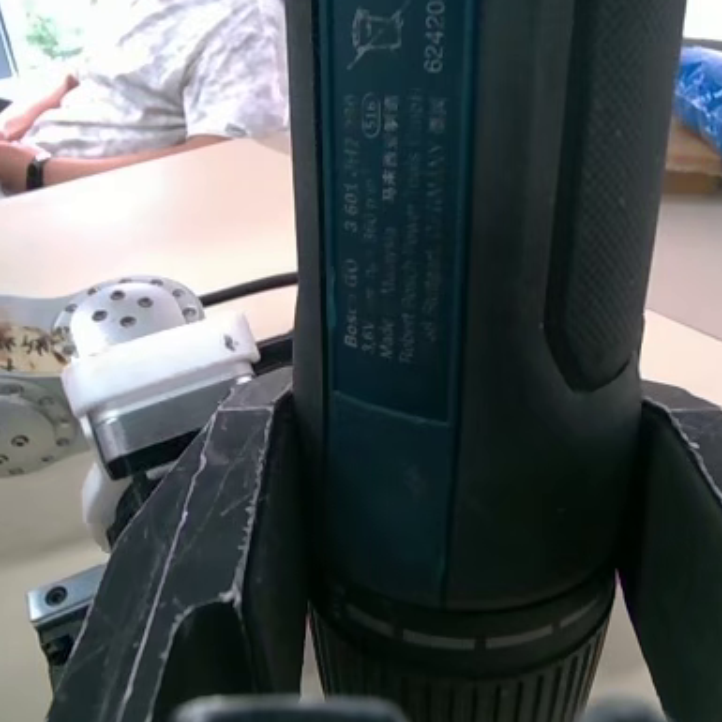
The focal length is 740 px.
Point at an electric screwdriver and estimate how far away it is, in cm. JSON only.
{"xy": [486, 14], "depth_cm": 5.7}
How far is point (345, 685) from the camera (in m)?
0.087
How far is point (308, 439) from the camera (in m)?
0.076
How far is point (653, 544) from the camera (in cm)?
7.7
